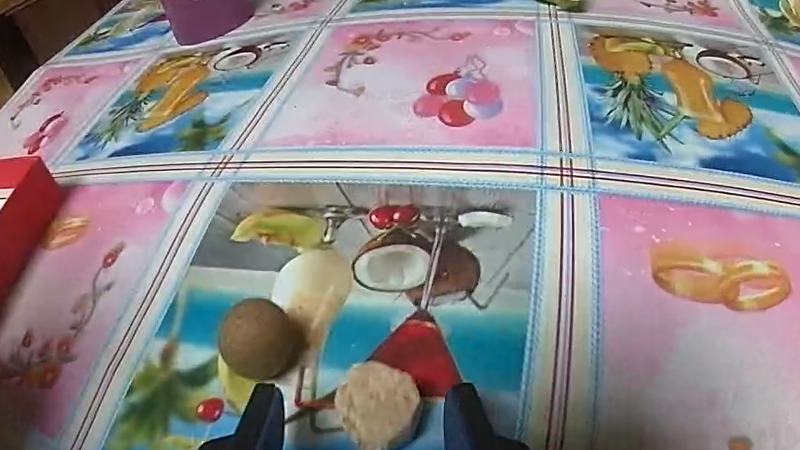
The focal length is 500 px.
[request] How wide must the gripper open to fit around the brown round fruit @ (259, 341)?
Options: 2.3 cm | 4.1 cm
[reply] 2.3 cm
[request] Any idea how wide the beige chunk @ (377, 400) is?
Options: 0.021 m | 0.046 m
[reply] 0.021 m
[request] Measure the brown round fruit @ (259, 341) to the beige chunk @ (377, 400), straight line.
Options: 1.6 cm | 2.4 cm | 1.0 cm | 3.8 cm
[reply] 3.8 cm
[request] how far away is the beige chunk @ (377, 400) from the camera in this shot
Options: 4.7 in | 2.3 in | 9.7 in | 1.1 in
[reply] 4.7 in
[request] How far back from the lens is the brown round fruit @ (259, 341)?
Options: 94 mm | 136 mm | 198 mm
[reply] 136 mm
